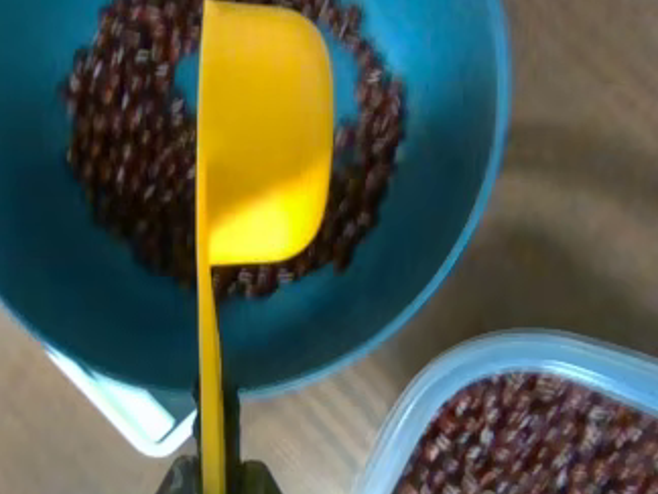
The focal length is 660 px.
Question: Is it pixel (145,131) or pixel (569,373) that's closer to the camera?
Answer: It's pixel (569,373).

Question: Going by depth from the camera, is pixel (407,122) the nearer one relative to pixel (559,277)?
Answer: Yep

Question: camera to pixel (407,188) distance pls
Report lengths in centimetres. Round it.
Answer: Pixel (407,188) sits about 23 cm away.

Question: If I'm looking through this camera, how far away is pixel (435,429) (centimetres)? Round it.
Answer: Looks like 24 cm.

